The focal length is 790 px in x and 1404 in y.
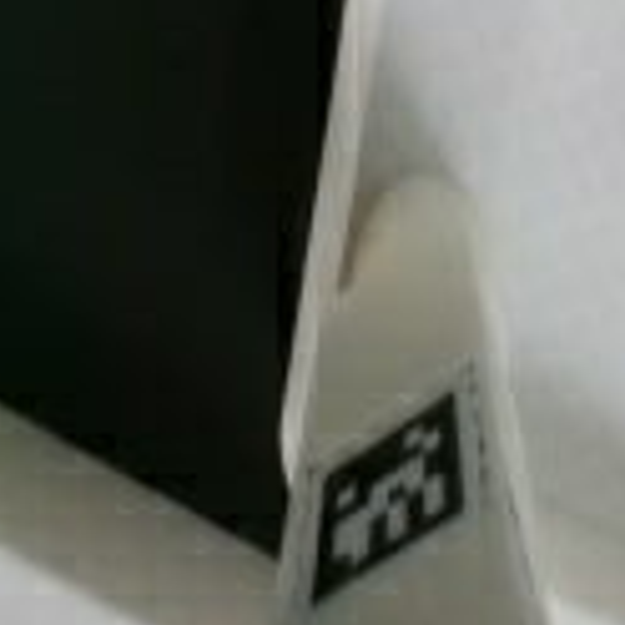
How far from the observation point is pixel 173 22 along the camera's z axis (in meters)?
0.175

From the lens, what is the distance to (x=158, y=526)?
19.4cm

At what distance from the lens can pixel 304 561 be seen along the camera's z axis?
10.4 cm

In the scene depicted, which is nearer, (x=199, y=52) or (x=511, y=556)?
(x=511, y=556)

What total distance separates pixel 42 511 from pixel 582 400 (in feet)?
0.405

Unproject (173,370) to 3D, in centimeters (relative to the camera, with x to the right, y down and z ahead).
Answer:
(-3.2, 0.8, 19.1)

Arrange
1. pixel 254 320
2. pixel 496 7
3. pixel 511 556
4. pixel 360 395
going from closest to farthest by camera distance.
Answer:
pixel 511 556 → pixel 360 395 → pixel 496 7 → pixel 254 320

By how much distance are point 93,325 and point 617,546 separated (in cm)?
12.6

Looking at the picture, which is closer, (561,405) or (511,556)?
(511,556)

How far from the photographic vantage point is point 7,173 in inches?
7.35

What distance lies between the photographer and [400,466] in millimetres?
107

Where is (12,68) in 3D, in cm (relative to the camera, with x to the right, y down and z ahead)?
(-6.4, -3.0, 18.2)

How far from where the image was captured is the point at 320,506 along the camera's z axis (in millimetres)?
111

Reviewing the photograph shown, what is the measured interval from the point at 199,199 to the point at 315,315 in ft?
0.129

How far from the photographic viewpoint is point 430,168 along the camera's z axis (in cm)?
17.1

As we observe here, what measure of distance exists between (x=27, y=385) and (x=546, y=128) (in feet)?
0.408

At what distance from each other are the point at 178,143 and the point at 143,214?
0.042ft

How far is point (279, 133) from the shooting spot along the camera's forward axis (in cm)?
17.7

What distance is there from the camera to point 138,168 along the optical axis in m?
0.182

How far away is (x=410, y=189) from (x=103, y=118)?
0.068 metres

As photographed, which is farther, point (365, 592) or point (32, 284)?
point (32, 284)

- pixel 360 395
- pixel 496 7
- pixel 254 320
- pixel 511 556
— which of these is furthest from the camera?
pixel 254 320

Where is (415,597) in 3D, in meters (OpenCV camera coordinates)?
(0.012, 0.018, 0.088)
